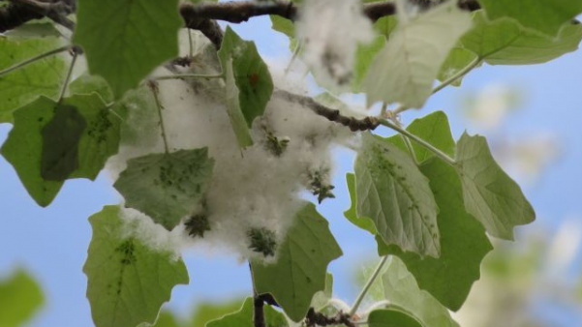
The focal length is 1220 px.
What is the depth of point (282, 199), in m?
0.409
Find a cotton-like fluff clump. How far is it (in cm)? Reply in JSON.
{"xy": [236, 170], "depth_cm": 40.0}
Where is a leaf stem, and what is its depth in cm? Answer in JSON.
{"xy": [418, 141], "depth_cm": 41.5}
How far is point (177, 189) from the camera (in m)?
0.371
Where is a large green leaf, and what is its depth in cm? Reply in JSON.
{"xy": [448, 220], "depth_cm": 42.8}
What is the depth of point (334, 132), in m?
0.412
